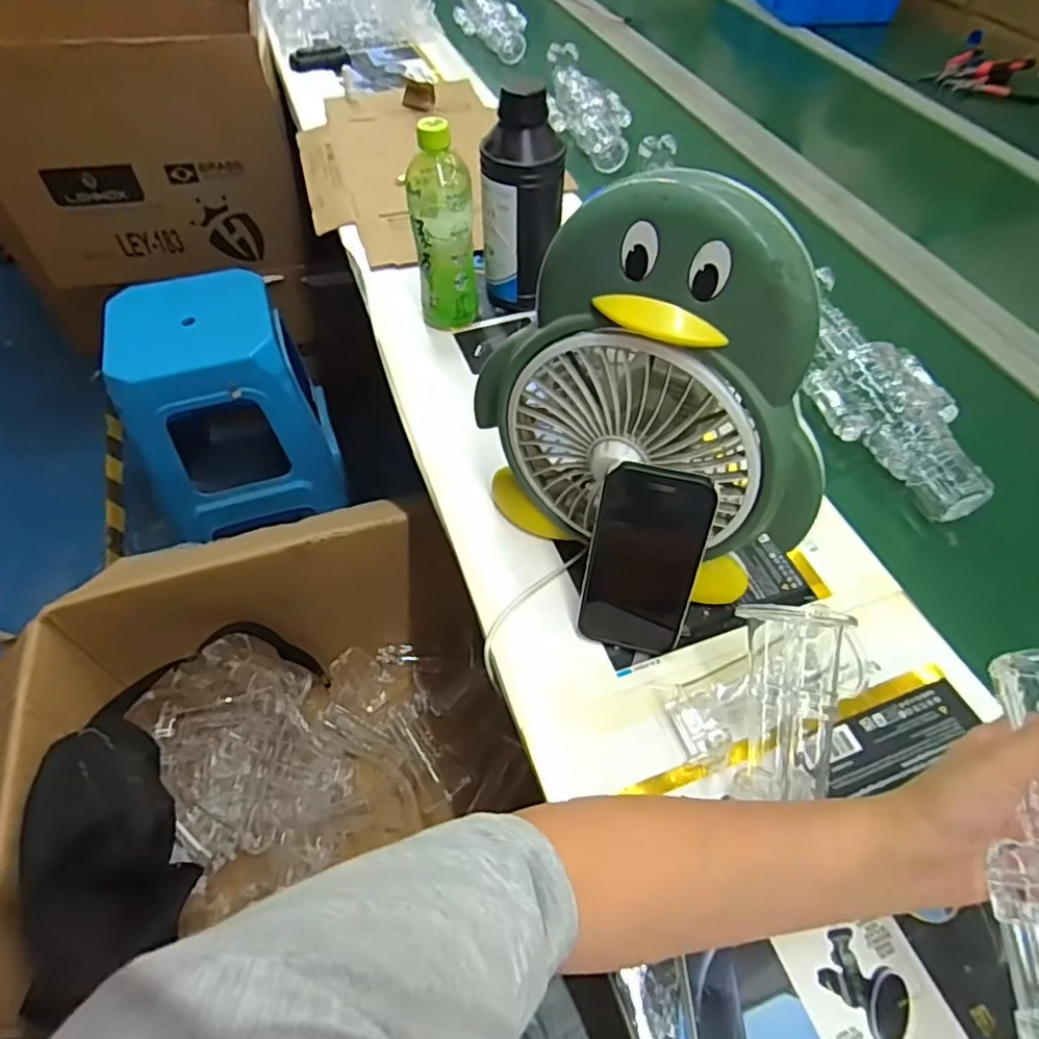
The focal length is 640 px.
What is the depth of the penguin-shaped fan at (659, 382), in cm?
44.9
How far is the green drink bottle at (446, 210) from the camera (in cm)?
66.4
